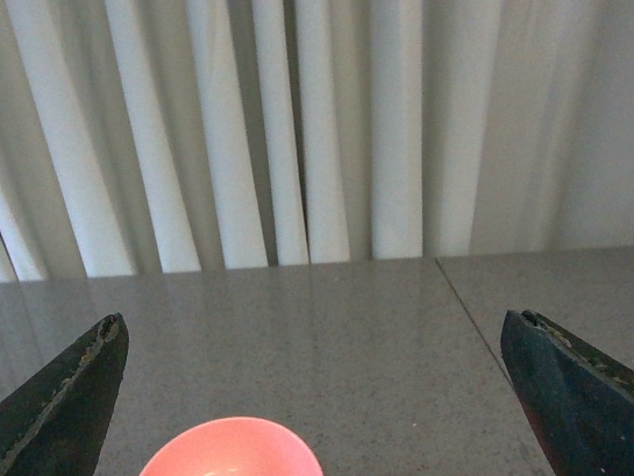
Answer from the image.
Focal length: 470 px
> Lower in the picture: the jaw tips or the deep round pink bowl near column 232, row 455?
the deep round pink bowl near column 232, row 455
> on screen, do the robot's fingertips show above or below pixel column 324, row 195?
below
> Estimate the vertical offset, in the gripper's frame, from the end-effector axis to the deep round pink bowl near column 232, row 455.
283 mm down
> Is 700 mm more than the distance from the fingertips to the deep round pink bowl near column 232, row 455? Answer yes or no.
yes
